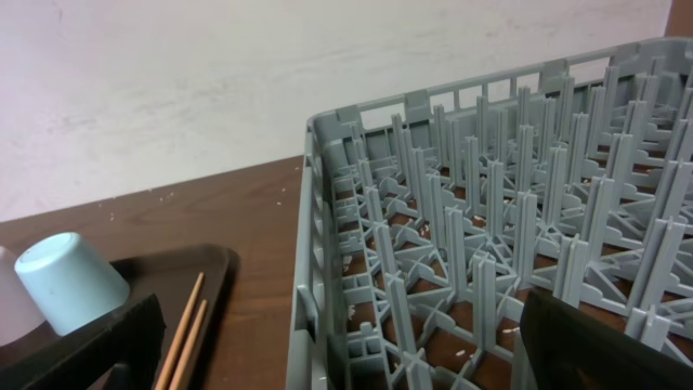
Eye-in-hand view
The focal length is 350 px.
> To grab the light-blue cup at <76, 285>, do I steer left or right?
left
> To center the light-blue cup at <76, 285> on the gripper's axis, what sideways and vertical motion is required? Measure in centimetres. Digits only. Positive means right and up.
[-25.7, -14.7]
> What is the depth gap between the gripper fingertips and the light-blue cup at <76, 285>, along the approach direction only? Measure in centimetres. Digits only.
19.3
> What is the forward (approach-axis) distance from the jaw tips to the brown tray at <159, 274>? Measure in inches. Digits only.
10.1
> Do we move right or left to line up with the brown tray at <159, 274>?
left
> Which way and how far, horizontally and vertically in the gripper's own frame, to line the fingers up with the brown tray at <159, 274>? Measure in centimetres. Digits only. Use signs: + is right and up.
[-21.4, -18.2]
